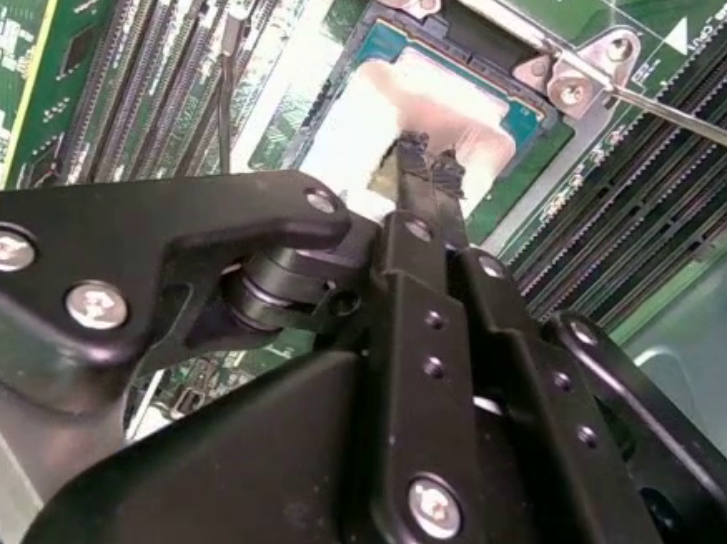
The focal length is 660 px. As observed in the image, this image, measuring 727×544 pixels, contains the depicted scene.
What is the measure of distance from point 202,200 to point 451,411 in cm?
4.7

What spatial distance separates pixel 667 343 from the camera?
18.6 centimetres

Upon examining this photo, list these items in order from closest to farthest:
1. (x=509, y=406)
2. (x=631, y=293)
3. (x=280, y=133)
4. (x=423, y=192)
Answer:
(x=509, y=406) → (x=423, y=192) → (x=280, y=133) → (x=631, y=293)

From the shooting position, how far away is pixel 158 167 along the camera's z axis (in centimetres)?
17.2

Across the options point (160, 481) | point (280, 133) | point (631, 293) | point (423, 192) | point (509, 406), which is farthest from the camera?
point (631, 293)

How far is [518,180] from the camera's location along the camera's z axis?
16.8cm

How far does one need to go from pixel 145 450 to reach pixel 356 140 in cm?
10.8

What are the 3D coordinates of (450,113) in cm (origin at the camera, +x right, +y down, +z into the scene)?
(2.0, -3.7, 15.1)

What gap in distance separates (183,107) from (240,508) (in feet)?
0.40

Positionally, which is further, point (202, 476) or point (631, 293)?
point (631, 293)

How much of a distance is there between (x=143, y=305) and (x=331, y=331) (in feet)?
0.15

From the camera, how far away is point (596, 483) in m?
0.08

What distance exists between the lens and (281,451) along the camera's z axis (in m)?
0.07

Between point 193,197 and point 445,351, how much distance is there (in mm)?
42

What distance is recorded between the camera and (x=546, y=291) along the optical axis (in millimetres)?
188

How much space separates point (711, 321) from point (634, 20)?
83 millimetres

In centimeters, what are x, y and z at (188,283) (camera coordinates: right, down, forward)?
(-2.6, 0.2, 9.7)

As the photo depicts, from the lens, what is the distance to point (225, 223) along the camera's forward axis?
94mm

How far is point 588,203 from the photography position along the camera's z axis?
167 millimetres

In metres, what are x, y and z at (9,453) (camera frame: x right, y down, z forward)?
(-0.034, 0.017, 0.064)

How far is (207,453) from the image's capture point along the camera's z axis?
6.4 centimetres

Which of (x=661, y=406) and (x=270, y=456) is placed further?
(x=661, y=406)

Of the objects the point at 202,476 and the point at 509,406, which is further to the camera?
the point at 509,406
